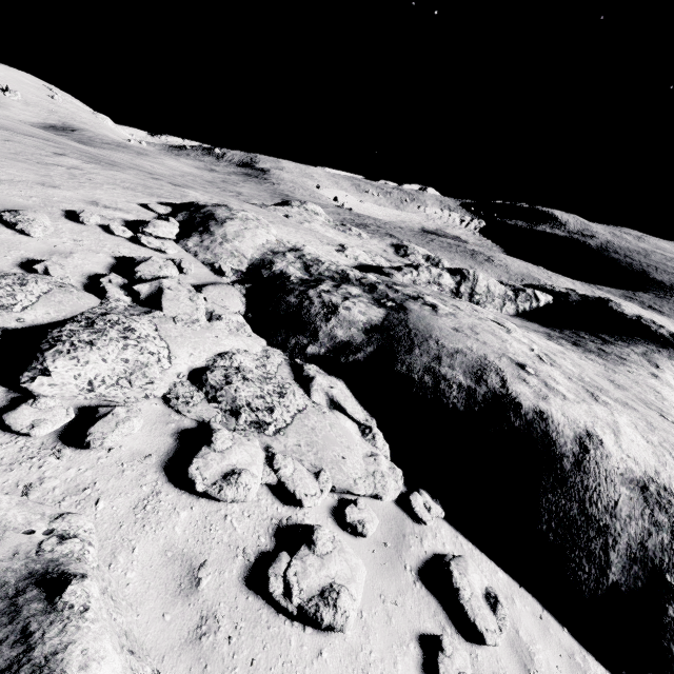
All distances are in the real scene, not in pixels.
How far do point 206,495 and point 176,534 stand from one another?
1.73ft

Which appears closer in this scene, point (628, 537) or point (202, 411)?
point (202, 411)

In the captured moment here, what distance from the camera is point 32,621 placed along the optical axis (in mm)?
1879

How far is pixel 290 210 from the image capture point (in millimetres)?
33344

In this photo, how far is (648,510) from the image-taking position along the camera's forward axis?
5613 millimetres

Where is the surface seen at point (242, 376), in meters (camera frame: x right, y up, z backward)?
(-1.47, -0.62, -5.25)

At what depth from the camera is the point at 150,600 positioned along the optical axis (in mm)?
2844

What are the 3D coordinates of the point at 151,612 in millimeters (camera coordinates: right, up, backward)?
(-1537, -2278, -2787)

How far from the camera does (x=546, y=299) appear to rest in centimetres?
2134

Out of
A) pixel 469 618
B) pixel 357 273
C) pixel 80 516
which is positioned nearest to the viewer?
pixel 80 516

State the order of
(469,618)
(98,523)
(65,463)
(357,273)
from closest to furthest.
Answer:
(98,523)
(65,463)
(469,618)
(357,273)

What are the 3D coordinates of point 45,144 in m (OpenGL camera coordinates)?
(-12.00, 7.92, -13.88)

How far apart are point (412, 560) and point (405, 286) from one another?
328 inches

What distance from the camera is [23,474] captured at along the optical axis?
314 centimetres

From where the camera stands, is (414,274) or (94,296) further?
(414,274)

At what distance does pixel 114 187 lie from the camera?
11336mm

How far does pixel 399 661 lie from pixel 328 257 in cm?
1716

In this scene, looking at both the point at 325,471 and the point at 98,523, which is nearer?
the point at 98,523

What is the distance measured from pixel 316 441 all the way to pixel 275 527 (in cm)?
129

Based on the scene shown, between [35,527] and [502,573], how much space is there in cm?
615

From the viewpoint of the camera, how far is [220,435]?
4324 millimetres

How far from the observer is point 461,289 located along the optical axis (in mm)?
19594

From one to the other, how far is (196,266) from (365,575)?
7.77m
